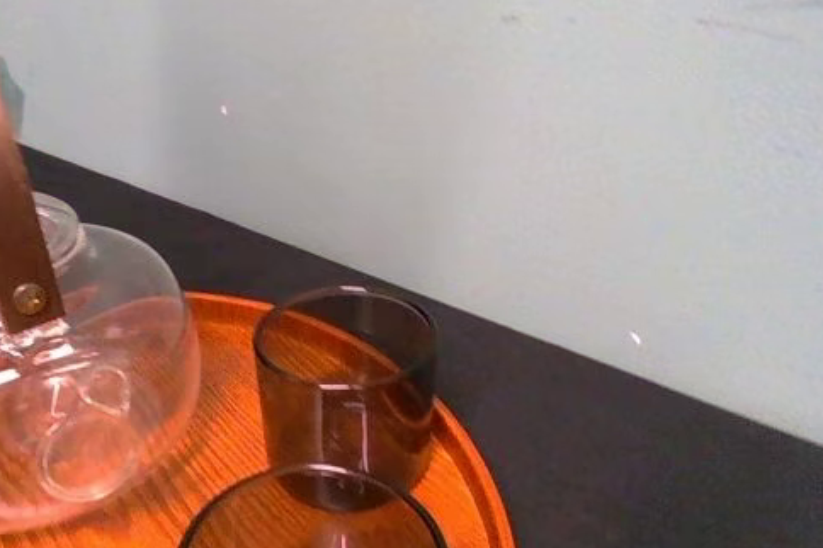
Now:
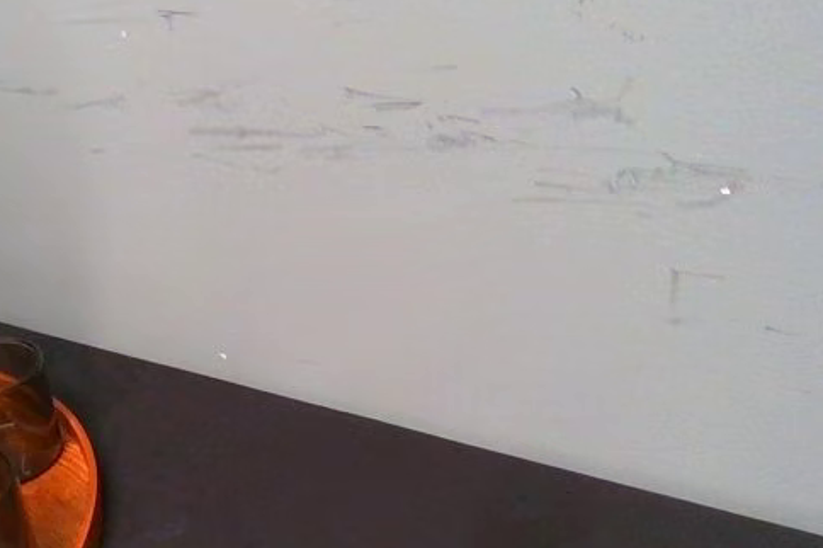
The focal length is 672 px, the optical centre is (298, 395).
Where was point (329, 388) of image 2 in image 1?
out of view
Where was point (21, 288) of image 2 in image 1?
[343, 212]
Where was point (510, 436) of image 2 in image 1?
out of view
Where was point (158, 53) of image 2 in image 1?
out of view
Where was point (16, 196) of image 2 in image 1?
[365, 88]
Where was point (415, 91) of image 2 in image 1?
out of view
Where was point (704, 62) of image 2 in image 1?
out of view
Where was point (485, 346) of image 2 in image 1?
out of view
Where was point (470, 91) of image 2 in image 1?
out of view
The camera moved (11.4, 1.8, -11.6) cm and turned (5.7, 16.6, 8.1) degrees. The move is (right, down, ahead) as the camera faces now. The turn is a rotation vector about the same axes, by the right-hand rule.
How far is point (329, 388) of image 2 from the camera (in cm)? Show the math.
Same point in image 1: out of view, so can't triangulate
Estimated depth: about 43.9 cm
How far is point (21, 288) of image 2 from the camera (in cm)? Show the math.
Same point in image 1: (343, 212)
Lens distortion: small
Without the rotation = (343, 212) rotated by (-5.7, -16.6, -8.1) degrees = (125, 288)
Disparity in x = 125 - 21 = 104 px
Pixels from centre = 125 - 298 = -173 px
Depth = (focal length * move right - pixels from centre * move ahead) / disparity = (672 * 11.4 - (-173) * (-11.6)) / 104 = (7660.8 - 2006.8) / 104 = 5654 / 104 = 54.4 cm
